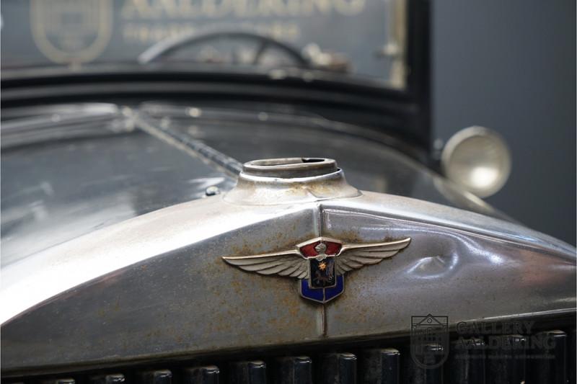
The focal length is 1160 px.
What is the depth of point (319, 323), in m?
1.375
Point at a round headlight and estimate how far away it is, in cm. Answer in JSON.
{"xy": [477, 161], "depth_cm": 240.0}
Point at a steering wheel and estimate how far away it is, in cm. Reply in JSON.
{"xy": [220, 35], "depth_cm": 271.8}
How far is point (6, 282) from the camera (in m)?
1.353
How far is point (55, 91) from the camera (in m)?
2.506
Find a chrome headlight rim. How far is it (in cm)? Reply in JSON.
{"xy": [458, 145], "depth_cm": 234.3}
